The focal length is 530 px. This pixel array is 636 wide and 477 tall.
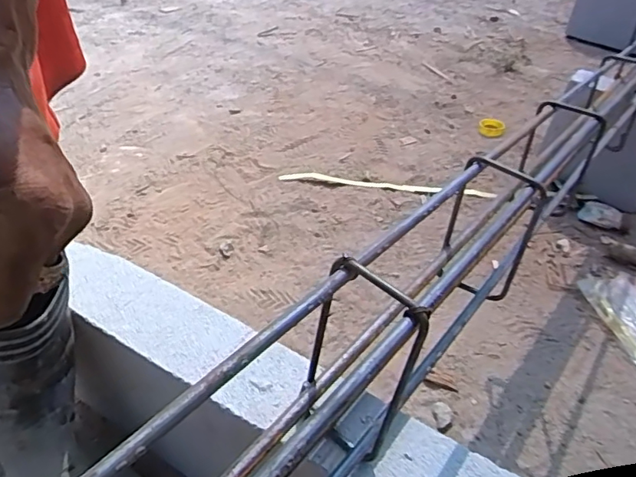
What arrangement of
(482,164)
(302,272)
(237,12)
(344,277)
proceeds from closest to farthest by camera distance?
1. (344,277)
2. (482,164)
3. (302,272)
4. (237,12)

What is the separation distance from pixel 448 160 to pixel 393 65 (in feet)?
1.664

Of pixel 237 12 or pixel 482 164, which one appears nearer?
pixel 482 164

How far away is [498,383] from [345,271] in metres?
0.437

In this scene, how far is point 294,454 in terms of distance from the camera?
236mm

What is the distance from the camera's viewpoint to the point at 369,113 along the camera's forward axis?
1267 millimetres

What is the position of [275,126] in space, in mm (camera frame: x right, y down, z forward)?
(-93, -248, 1190)

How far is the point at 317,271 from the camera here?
32.73 inches

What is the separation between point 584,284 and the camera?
2.694ft

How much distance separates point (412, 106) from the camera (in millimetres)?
1312

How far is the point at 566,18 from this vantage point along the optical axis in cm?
193.0

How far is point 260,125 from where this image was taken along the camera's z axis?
119.2 cm

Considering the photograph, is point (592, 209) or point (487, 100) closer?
point (592, 209)

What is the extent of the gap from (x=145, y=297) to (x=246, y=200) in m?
0.501

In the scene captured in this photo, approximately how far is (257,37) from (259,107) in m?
0.501

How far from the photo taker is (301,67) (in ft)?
4.795

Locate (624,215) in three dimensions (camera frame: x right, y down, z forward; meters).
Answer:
(0.565, -0.043, 0.959)

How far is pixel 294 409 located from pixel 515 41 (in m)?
1.664

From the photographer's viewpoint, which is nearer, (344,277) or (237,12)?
(344,277)

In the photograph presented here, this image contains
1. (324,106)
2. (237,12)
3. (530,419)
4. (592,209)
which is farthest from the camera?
(237,12)

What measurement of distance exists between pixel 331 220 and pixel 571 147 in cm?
39.7

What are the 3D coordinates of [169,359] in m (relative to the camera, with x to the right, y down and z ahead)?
(-0.121, 0.099, 0.442)

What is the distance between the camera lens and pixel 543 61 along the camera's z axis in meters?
1.595
